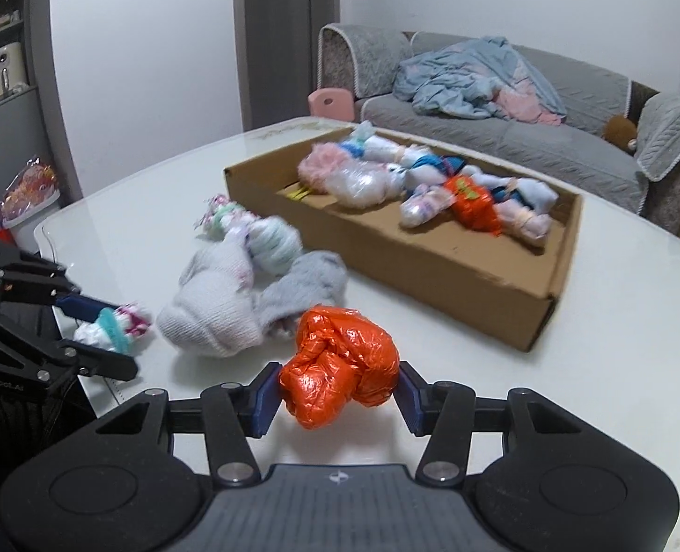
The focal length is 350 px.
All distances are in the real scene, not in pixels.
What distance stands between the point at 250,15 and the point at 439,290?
2500 millimetres

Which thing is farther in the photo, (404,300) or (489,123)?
(489,123)

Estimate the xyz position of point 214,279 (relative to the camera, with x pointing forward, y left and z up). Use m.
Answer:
(0.186, 0.070, -0.001)

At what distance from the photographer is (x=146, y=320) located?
21.3 centimetres

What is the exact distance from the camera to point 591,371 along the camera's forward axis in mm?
191

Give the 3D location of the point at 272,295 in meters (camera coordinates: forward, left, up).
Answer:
(0.205, 0.040, -0.012)

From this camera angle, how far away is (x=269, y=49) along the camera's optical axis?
1961 mm

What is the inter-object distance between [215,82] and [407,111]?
87.1 centimetres

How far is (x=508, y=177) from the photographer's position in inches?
14.56

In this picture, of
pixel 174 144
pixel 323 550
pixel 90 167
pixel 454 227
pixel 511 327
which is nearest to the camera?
pixel 323 550

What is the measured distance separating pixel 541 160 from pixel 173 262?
3.841ft

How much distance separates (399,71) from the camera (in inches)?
56.16

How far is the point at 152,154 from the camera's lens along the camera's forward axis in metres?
1.261

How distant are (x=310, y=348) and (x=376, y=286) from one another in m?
0.140

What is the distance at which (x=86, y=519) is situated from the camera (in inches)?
1.29

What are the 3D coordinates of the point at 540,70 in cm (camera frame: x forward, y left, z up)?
(125.2, -95.8, 100.1)

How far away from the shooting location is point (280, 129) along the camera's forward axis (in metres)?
0.665

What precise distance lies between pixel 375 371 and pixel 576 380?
0.161 m

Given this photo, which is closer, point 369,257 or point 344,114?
point 369,257

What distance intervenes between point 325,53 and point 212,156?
110.7cm

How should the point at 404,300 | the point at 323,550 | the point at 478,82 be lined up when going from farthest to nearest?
the point at 478,82, the point at 404,300, the point at 323,550

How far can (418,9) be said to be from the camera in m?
1.514

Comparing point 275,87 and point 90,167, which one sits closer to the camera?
point 90,167
